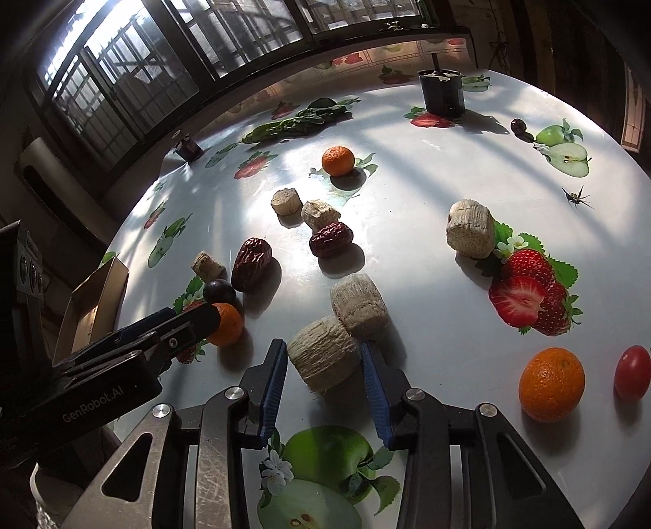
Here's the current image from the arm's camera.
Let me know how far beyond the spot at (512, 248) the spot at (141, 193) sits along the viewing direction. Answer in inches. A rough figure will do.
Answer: About 50 in further away.
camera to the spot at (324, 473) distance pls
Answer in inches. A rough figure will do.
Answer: Roughly 4 in.
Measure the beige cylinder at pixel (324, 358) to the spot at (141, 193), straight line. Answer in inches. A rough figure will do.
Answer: Roughly 78 in in a straight line.
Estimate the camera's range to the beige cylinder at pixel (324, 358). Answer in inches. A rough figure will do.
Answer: The camera is 4 in from the beige cylinder at pixel (324, 358).
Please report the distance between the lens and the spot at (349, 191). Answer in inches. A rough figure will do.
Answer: Around 8 in.
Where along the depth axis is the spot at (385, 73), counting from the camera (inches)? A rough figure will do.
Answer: Approximately 16 in.
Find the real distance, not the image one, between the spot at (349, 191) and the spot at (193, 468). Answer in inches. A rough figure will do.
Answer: Somewhere around 10 in.
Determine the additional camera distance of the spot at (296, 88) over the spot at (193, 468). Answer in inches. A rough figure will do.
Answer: Something like 13 in.
